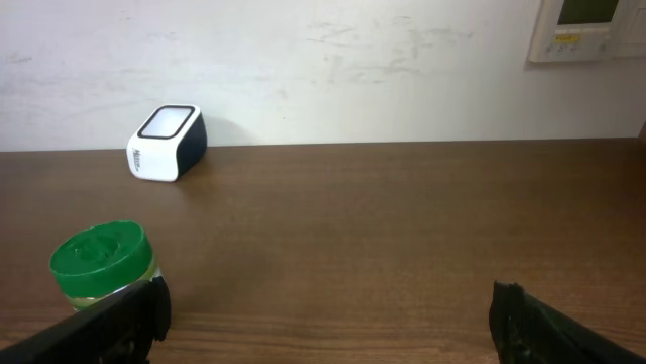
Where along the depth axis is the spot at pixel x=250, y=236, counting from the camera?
About 39.3 centimetres.
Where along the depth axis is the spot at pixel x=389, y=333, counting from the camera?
About 27.4 centimetres.
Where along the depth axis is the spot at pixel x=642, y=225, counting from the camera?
About 38.8 centimetres.
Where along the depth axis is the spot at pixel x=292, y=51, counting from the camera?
About 55.6 centimetres.
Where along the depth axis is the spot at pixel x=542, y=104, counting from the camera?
About 58.9 centimetres.
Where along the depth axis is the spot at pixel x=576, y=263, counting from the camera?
About 33.6 centimetres.
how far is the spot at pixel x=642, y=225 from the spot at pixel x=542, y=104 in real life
About 27.9 centimetres.
